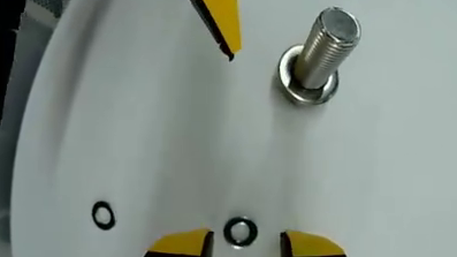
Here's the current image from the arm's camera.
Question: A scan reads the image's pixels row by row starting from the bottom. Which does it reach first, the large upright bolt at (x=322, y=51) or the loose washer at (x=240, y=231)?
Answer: the loose washer

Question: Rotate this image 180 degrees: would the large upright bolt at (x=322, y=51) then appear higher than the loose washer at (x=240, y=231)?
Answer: no

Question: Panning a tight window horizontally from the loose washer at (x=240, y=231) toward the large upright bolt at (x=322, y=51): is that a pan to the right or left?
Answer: right

